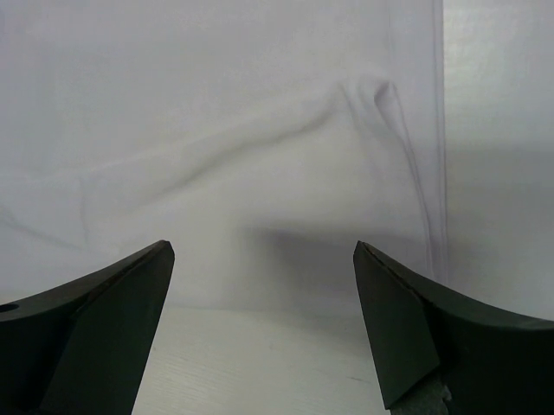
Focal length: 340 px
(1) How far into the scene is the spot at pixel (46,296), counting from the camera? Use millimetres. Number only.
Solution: 86
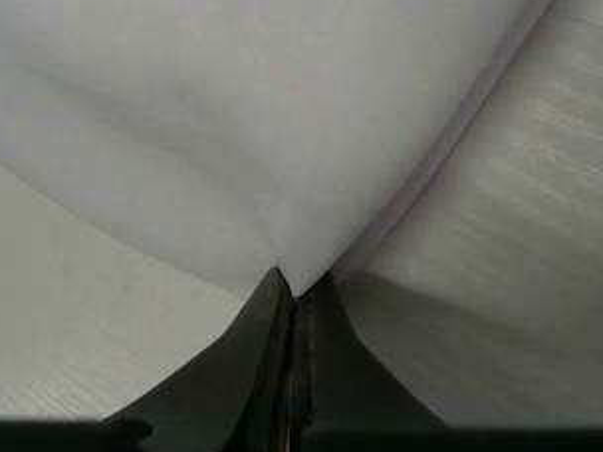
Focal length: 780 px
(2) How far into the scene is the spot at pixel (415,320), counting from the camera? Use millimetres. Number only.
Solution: 140
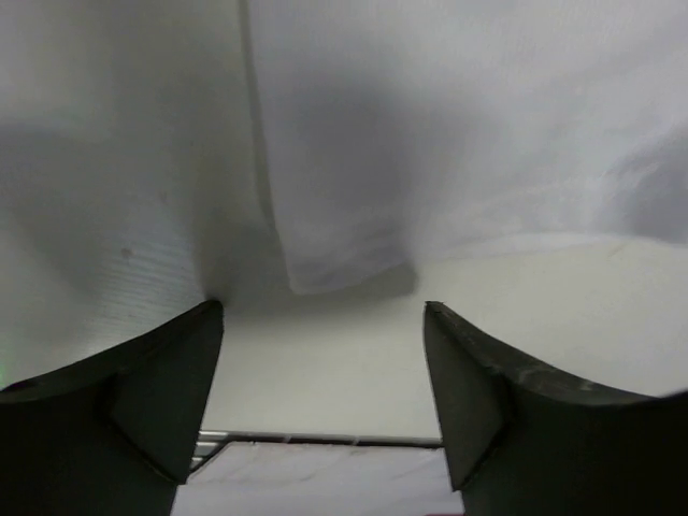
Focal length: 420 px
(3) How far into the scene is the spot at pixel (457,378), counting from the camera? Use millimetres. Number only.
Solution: 106
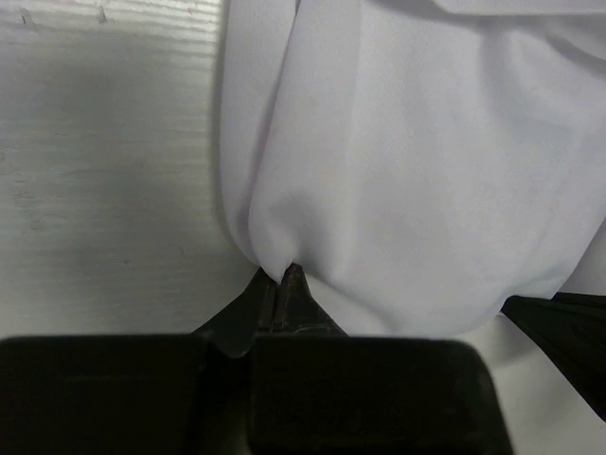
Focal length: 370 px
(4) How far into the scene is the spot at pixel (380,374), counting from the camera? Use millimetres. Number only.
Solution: 32
